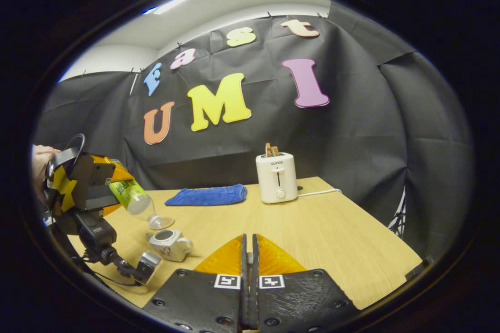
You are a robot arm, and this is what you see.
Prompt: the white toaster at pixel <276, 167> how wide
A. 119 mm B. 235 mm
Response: A

